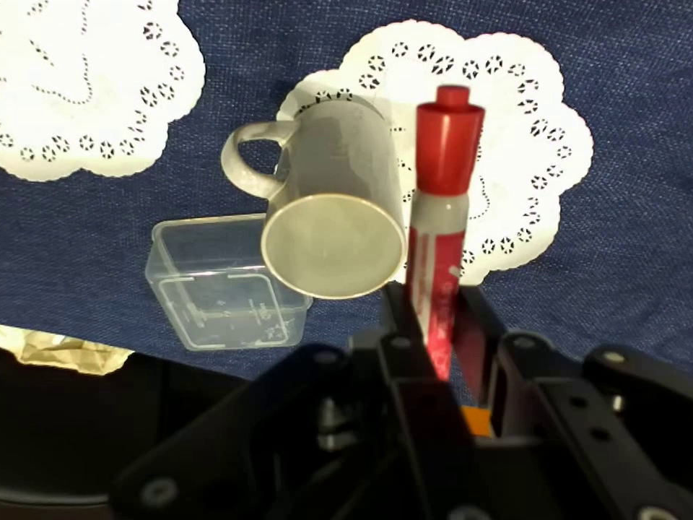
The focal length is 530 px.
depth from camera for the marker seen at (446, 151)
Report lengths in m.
about 0.146m
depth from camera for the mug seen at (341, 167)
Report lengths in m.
about 0.306m
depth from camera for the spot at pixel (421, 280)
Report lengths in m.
about 0.165m
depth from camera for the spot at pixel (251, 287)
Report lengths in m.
about 0.441m
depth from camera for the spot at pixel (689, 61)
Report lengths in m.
about 0.359m
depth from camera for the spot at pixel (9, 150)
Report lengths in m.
about 0.410m
